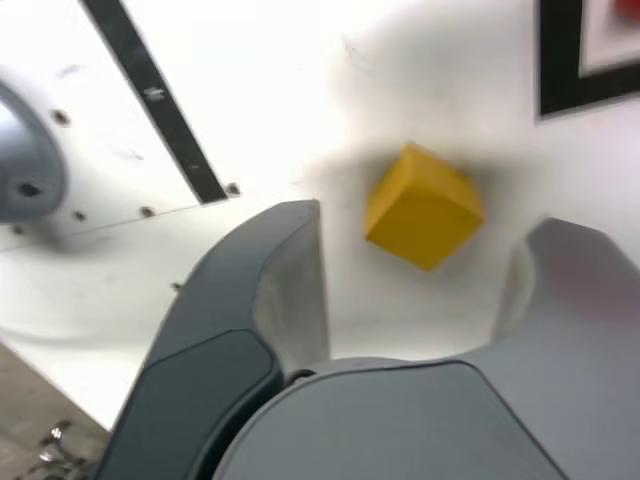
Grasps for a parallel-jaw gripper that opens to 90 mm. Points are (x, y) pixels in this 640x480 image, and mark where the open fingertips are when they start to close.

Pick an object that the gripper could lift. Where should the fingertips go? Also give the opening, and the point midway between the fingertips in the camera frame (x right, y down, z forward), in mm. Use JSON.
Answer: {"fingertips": [[345, 217], [500, 192]], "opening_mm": 79, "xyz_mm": [53, -18, 202]}

